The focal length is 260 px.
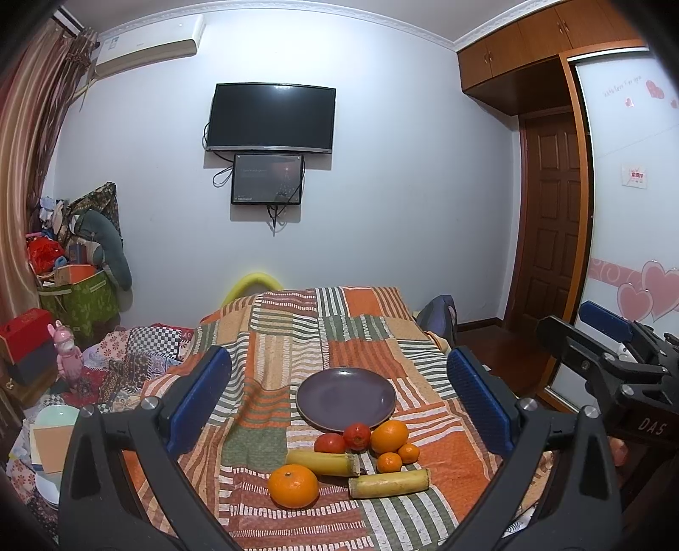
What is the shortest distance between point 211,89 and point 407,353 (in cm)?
171.8

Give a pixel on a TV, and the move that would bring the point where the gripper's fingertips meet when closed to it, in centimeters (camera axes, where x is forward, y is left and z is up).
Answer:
[272,116], offset (110.9, 38.4, 92.1)

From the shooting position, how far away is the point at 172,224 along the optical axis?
128.5cm

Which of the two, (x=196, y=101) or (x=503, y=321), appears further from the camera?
(x=503, y=321)

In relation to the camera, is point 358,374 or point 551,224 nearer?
point 358,374

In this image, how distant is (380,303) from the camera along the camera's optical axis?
2.947ft

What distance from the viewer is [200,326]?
72.2 centimetres

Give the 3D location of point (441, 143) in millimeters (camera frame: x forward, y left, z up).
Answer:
(1621, -728, 940)

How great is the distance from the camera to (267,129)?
1250 millimetres

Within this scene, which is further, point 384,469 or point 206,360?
point 384,469

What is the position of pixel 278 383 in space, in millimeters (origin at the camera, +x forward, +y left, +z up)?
(523, 136, -240)

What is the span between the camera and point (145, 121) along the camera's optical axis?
3.498ft

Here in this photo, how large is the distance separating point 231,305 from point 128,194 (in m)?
1.192

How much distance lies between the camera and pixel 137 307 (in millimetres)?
1317

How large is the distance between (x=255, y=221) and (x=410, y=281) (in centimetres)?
111.1

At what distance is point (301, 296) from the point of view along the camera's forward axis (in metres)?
0.858

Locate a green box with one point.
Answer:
(78,298)

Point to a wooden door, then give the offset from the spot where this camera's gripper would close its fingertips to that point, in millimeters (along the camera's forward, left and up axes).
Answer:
(552, 237), offset (1410, -1671, 316)

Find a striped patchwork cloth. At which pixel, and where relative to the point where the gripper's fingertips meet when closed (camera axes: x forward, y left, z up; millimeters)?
(297,339), offset (547, 117, -142)

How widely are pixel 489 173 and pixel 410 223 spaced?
2.980ft

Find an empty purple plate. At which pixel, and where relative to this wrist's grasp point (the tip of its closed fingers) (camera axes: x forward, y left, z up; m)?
[345,398], offset (0.346, -0.009, -0.213)

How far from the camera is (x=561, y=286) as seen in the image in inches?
57.52
